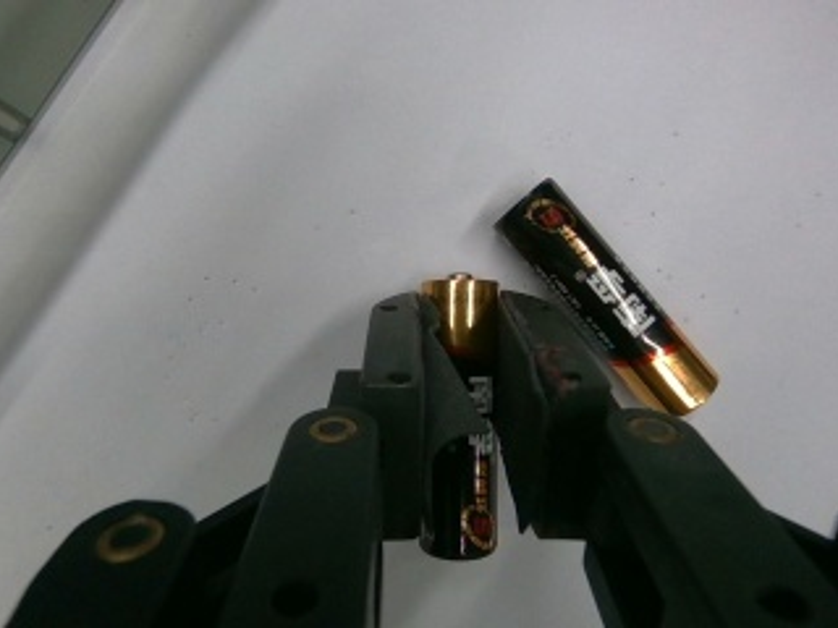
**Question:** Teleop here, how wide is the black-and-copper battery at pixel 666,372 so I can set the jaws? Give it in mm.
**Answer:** 12 mm

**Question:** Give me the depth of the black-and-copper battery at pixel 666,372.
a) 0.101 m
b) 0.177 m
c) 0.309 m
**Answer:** a

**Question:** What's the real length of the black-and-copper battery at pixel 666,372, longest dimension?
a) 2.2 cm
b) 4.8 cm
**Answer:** b

